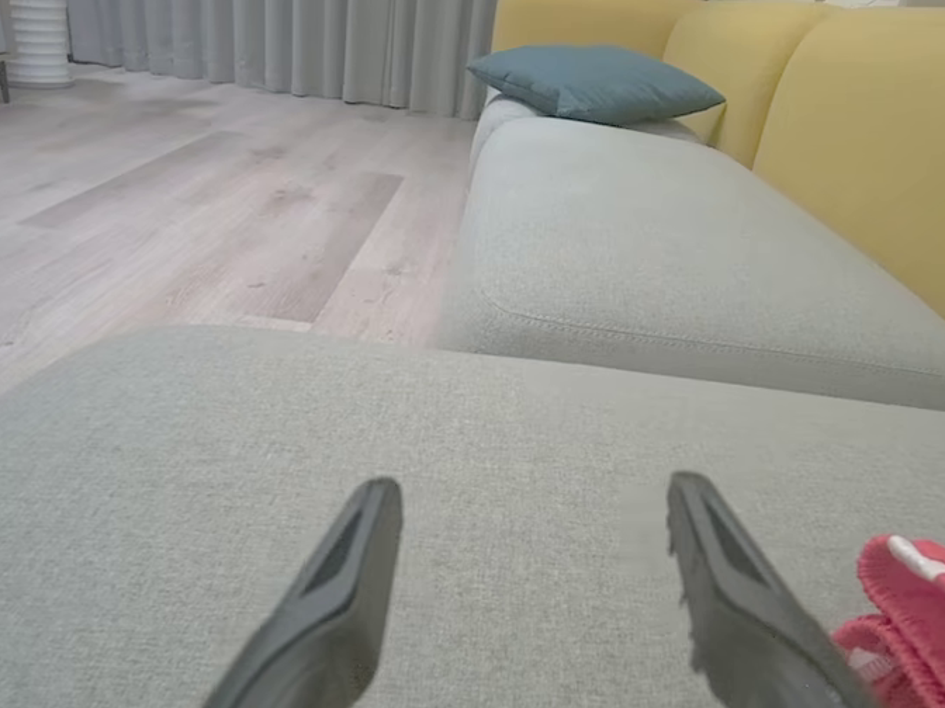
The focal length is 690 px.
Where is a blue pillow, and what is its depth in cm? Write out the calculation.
Location: (608, 86)
Edge pixels: (490, 85), (708, 85)
Apparent span = 708 − 490 = 218 px
Physical span ≈ 53.4 cm
Distance = focal length × physical span / apparent span = 690 × 53.4 / 218 = 169.0 cm
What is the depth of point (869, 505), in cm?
34.1
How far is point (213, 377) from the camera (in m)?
0.386
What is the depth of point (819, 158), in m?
1.229
